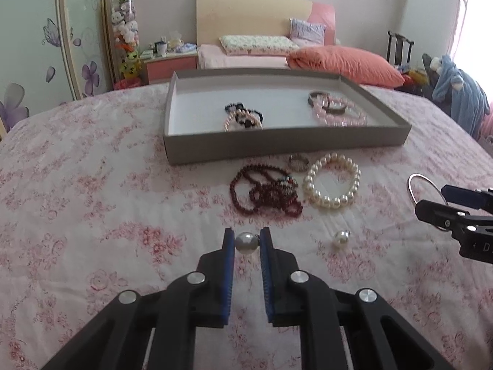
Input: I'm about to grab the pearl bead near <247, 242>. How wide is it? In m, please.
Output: I'd put it at 0.013 m.
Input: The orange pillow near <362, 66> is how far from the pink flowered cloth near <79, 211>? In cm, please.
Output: approx 146.2 cm
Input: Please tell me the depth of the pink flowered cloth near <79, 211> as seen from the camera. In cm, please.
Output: I'd say 16.3 cm.
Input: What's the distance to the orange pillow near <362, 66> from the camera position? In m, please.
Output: I'd estimate 1.105 m.
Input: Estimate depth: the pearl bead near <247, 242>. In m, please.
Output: 0.121 m, roughly.
